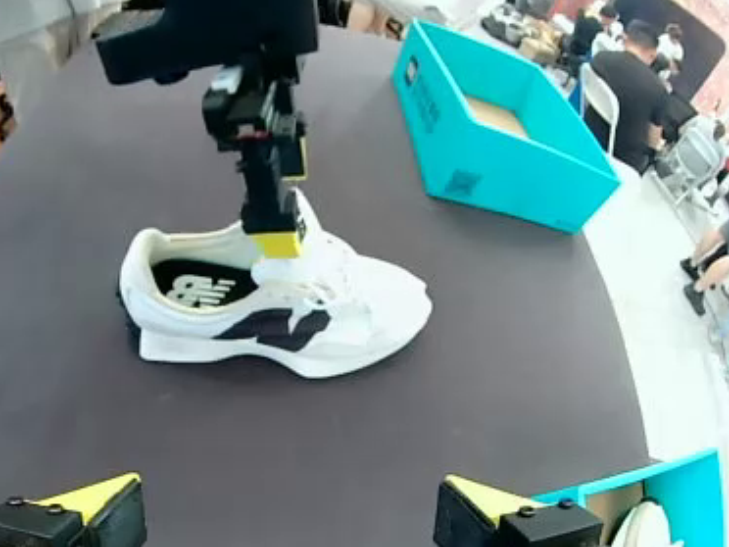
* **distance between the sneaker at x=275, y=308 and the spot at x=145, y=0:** 2960 millimetres
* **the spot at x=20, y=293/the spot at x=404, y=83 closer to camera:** the spot at x=20, y=293
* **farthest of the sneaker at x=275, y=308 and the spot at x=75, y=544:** the sneaker at x=275, y=308
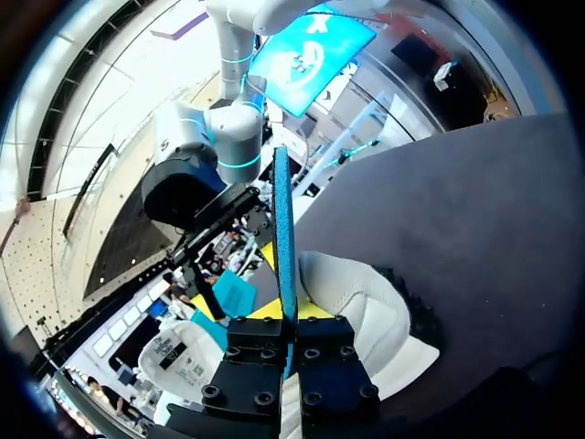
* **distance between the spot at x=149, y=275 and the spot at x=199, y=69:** 6781 millimetres
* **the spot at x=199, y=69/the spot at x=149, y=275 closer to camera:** the spot at x=199, y=69
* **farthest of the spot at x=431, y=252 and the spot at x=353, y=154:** the spot at x=353, y=154
